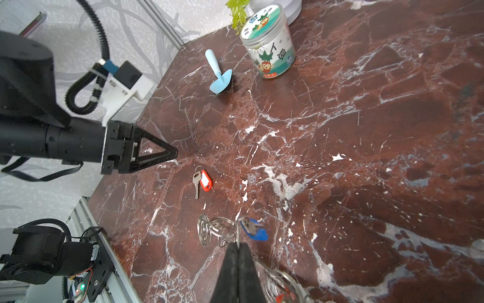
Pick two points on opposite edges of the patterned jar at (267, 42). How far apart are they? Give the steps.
Actual span ≈ 8.3 cm
Endpoints: (246, 50), (290, 35)
Apparent span = √((290 - 246)² + (50 - 35)²) = 46 px
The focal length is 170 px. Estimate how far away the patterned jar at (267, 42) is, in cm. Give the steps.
Depth = focal length × actual span / apparent span = 170 × 8.3 / 46 = 30.7 cm
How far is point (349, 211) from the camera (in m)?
0.195
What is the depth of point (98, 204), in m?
0.545
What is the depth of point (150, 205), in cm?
39.7
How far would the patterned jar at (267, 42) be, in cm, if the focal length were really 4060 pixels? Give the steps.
Depth = focal length × actual span / apparent span = 4060 × 8.3 / 46 = 732.6 cm
